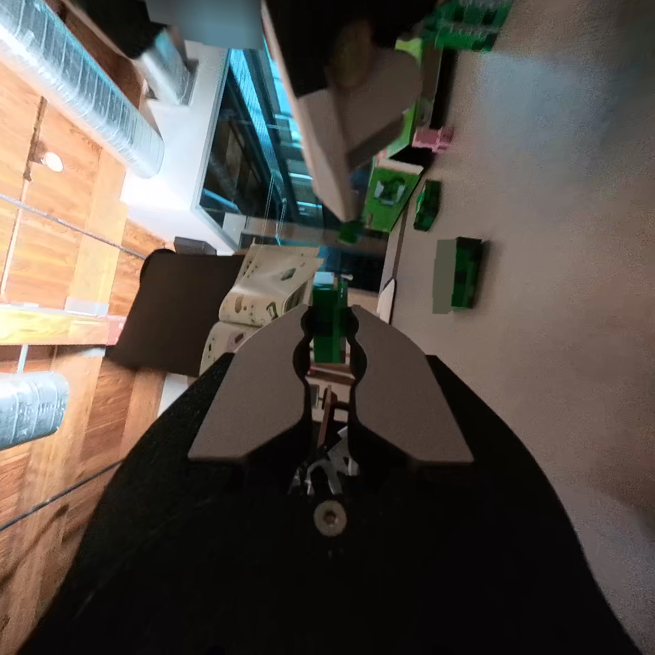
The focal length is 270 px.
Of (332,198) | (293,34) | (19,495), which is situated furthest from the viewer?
(19,495)

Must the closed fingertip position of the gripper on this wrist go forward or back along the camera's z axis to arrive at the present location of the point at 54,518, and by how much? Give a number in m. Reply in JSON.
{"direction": "forward", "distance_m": 2.483}

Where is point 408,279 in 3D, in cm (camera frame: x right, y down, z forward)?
(11.7, -6.9, 39.4)

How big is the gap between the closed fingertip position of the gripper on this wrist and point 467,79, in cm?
32.5

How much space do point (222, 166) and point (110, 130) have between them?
209.5cm

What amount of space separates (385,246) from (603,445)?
13.506 feet

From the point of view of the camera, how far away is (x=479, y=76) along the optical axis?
10.21 inches

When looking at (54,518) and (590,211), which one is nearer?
(590,211)

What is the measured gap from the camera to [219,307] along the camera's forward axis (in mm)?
593

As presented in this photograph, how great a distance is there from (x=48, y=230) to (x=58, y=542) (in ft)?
9.834

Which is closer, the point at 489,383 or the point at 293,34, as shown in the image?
the point at 293,34

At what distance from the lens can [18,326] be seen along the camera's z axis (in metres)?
1.859

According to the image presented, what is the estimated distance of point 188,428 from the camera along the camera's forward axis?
0.069 meters

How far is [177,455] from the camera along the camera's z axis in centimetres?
6.3

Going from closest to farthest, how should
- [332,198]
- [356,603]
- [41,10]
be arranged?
[356,603] → [332,198] → [41,10]

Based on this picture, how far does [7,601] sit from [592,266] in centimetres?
473.8

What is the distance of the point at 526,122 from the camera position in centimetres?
16.4

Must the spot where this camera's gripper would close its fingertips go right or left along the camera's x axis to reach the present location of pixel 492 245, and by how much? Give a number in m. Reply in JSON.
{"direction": "right", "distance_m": 0.107}

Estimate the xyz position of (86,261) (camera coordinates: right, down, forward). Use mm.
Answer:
(-2406, -662, 2743)

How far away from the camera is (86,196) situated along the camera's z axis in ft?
8.972

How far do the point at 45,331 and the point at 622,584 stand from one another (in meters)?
2.925

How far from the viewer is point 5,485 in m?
2.471

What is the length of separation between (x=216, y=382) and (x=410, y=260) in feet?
1.251

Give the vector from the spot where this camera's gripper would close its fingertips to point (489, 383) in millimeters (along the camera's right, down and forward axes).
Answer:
(91, 41, 11)

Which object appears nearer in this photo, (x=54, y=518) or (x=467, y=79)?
(x=467, y=79)

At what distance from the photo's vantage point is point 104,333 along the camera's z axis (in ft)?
8.397

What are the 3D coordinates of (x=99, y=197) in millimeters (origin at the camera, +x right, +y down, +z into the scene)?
(-2315, -1320, 2794)
